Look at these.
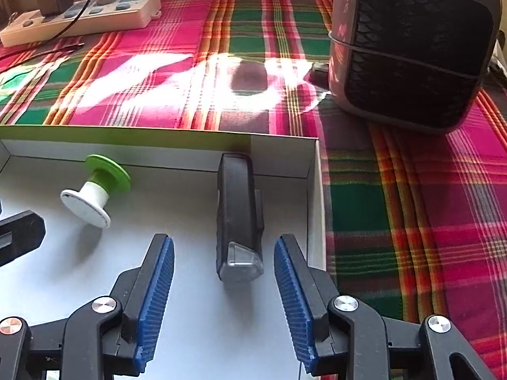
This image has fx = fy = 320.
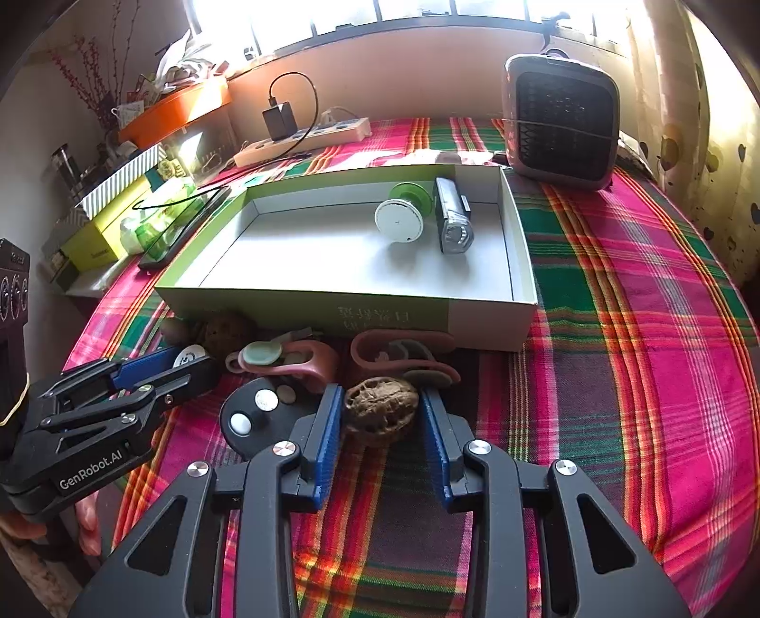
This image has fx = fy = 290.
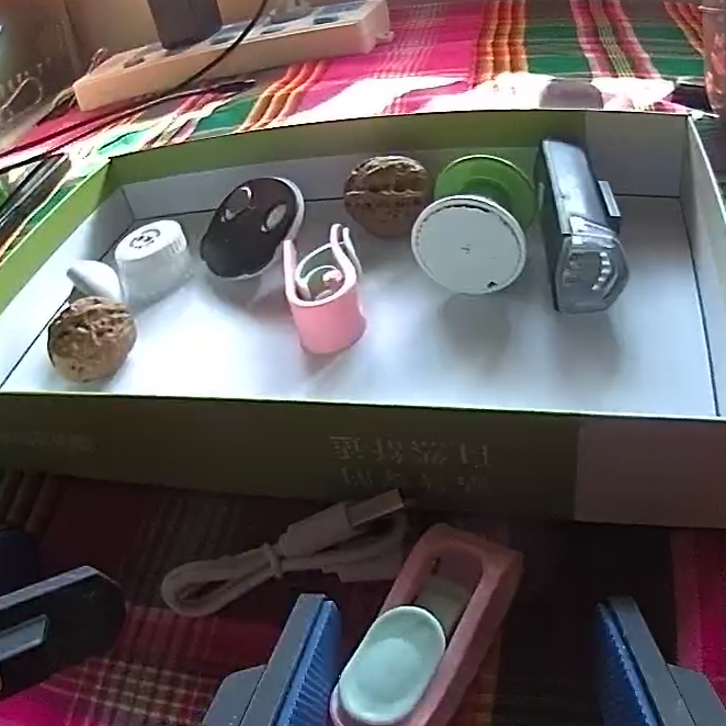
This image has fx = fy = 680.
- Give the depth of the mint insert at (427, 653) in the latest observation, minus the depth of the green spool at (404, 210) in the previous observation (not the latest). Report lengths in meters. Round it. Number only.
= -0.05
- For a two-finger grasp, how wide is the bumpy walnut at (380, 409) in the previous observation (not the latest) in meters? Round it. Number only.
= 0.03
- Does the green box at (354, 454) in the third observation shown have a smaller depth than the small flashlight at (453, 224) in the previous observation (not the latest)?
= Yes.
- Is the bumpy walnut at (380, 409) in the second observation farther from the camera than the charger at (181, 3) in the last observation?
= No.
